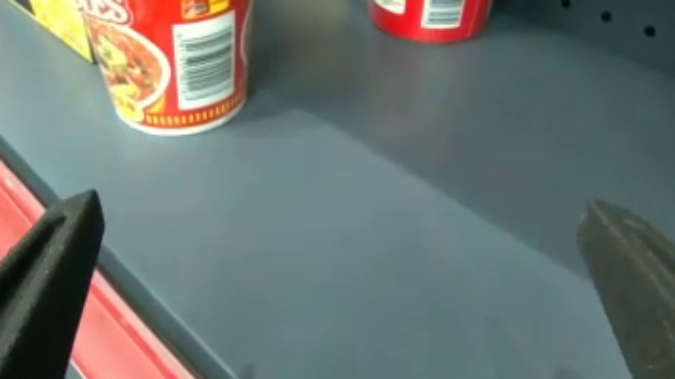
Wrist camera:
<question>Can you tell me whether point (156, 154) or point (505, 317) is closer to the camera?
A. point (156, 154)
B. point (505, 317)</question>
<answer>B</answer>
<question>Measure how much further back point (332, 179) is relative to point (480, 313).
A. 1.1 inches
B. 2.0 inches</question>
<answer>B</answer>
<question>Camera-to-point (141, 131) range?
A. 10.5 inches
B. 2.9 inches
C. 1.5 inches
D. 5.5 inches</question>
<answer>A</answer>
